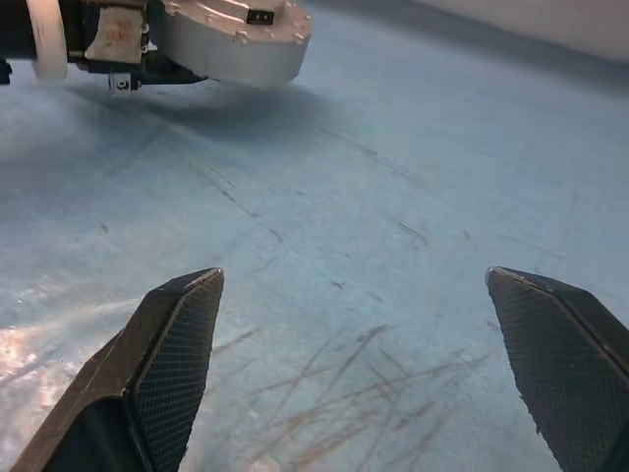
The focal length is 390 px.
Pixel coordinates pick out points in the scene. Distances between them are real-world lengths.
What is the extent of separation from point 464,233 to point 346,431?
116 mm

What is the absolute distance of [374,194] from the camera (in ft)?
0.69

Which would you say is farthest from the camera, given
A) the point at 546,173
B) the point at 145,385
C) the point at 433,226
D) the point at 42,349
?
the point at 546,173

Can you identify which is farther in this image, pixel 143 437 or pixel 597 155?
pixel 597 155

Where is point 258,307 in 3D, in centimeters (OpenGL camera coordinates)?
(-1.9, -2.7, -15.1)

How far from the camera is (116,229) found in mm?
173

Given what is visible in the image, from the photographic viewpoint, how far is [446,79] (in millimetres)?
339

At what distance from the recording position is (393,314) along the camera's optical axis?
155 mm

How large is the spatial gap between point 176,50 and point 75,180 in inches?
3.69

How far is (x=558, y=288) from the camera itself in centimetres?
7.8

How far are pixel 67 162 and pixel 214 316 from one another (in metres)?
0.16

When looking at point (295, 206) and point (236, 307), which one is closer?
point (236, 307)

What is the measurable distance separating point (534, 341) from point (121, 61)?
0.23 m

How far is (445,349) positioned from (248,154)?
148 millimetres

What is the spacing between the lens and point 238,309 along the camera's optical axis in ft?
0.49

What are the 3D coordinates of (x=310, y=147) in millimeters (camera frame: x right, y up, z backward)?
(1, 55, -236)

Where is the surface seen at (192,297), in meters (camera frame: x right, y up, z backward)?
(-0.024, -0.013, -0.082)

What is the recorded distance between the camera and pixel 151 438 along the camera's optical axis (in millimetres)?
64

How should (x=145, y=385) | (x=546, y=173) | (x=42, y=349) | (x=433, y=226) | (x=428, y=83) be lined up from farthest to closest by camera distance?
(x=428, y=83) → (x=546, y=173) → (x=433, y=226) → (x=42, y=349) → (x=145, y=385)

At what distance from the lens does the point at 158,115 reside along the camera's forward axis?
24.6 cm

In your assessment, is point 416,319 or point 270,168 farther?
point 270,168

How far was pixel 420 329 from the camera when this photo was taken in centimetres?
15.0

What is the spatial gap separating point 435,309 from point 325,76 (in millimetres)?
230
